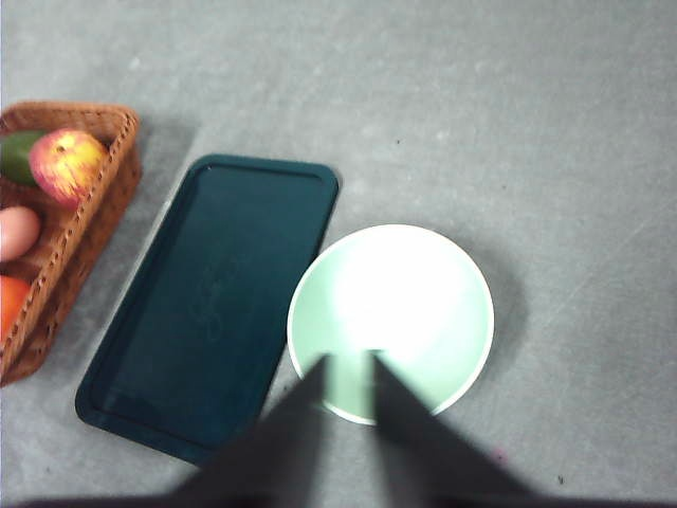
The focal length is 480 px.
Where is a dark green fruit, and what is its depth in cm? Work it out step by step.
Location: (15, 148)
Opposite edges: (15, 182), (24, 132)
Apparent size = sqrt((24 - 15)^2 + (182 - 132)^2) = 51 px
Real size: about 5.3 cm
Distance from the camera = focal length * real size / apparent size = 480 * 5.3 / 51 = 49.9 cm
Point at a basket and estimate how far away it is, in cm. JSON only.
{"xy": [57, 264], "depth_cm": 39.4}
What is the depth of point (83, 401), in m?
0.39
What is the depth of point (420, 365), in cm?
34.3
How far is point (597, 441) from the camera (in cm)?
29.8
